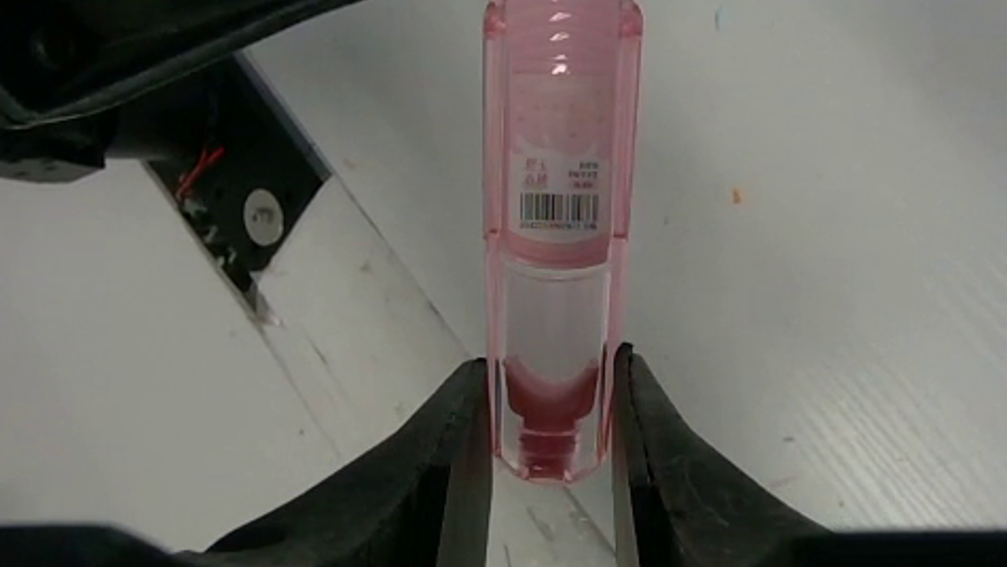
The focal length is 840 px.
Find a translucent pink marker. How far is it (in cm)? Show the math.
Location: (563, 30)
Endpoints: (485, 132), (633, 132)
Size in pixels = 633 − 485 = 148 px
Actual size ≈ 2.6 cm
Depth = focal length × actual size / size in pixels = 840 × 2.6 / 148 = 14.8 cm
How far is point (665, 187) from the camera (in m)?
0.321
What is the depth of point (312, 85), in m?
0.419
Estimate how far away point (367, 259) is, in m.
0.410
